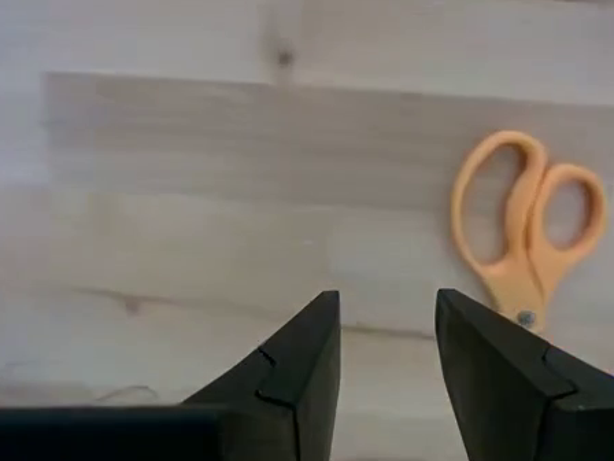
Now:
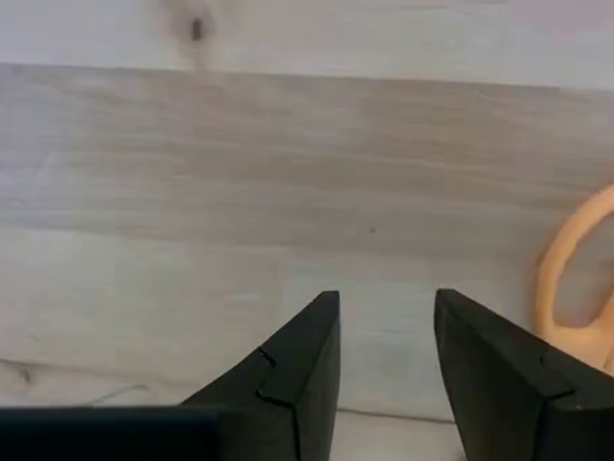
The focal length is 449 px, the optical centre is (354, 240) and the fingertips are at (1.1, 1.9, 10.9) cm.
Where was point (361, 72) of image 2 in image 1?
[395, 88]
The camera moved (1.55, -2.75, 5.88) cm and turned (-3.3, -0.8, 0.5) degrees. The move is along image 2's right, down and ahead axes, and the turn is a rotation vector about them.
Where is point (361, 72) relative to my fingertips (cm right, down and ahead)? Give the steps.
In image 1: (395, 88)
Lens distortion: small
Without the rotation = (395, 88) rotated by (3.3, 0.8, -0.5) degrees = (401, 58)
Shift in x = 401 - 361 = 40 px
Pixels from centre = 401 - 354 = 47 px
Depth = (focal length · move right - pixels from centre · move ahead) / shift = (449 · 1.55 - 47 · 5.88) / 40 = (695.95 - 276.36) / 40 = 419.59 / 40 = 10.5 cm
Right of the camera = (x - centre x) · depth / focal length = (361 - 354) · 10.5 / 449 = 0.2 cm
Down from the camera = (y - centre y) · depth / focal length = (72 - 240) · 10.5 / 449 = -3.9 cm
Offset = (right, down, depth) - fingertips = (0.2, -3.9, 10.5) - (1.1, 1.9, 10.9) = (-0.9, -5.8, -0.4) cm
Between the fingers? no
